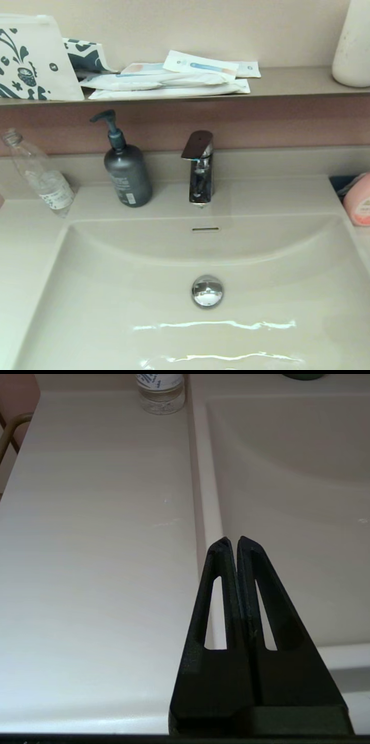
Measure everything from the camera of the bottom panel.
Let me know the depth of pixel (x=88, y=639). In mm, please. Estimated at 282 millimetres.
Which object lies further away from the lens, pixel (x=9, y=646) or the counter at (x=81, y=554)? The counter at (x=81, y=554), I'd say.
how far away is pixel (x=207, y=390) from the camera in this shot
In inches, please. 16.6 inches, roughly.
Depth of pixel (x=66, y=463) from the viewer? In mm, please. It's 415 millimetres away.
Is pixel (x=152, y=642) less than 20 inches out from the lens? yep
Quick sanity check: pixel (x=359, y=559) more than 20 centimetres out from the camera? yep
